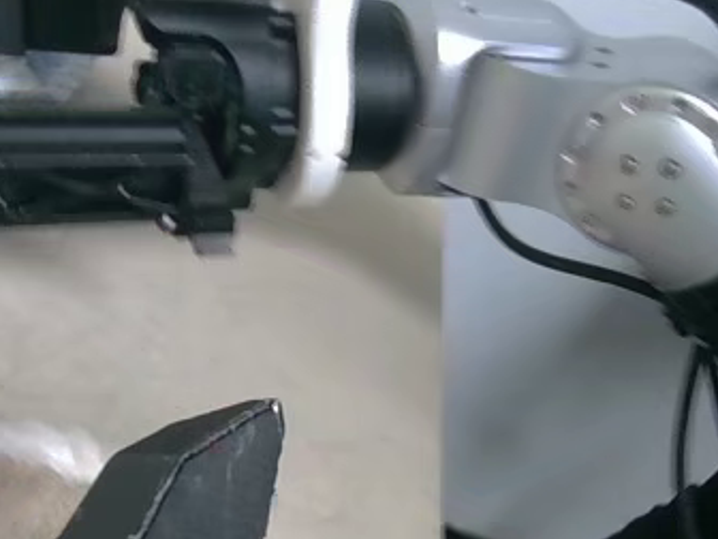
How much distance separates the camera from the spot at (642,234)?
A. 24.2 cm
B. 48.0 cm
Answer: A
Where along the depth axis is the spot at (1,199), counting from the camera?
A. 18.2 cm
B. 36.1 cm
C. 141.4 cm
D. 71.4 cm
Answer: A
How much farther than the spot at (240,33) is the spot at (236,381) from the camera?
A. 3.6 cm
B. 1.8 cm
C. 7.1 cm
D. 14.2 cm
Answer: C
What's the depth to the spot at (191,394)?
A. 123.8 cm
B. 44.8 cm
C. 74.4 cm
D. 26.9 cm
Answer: D
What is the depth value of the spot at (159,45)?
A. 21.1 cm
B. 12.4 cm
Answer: A
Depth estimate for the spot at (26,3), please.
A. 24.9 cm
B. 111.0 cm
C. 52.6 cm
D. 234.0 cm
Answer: A
